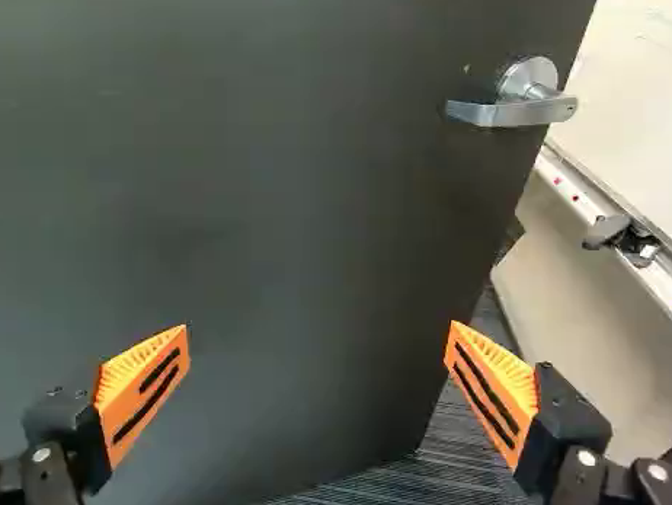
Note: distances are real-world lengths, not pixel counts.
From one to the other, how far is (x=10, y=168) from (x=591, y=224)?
3.459ft

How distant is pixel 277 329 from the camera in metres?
0.533

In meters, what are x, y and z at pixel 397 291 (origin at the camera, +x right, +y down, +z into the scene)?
(0.100, 0.065, 0.582)

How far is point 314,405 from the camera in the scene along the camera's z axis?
686 millimetres

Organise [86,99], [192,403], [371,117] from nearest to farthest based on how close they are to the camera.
[86,99] < [371,117] < [192,403]

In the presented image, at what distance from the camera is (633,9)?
2.855 feet

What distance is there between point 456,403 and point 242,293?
0.980 meters

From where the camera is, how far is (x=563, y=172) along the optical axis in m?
1.075

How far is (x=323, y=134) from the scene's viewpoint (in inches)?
15.22

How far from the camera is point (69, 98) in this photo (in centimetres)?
28.1

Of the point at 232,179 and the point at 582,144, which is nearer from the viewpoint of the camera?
the point at 232,179

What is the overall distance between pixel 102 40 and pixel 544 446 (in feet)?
1.256

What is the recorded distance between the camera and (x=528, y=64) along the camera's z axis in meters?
0.424

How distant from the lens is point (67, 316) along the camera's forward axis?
0.396 metres

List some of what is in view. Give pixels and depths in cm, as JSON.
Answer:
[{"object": "silver lever handle", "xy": [517, 106], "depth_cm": 39.1}, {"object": "door panel", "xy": [165, 181], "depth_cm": 35.1}]

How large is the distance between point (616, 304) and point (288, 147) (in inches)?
40.52

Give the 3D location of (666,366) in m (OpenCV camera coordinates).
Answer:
(0.719, 0.248, 0.793)

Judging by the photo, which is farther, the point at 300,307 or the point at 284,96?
the point at 300,307
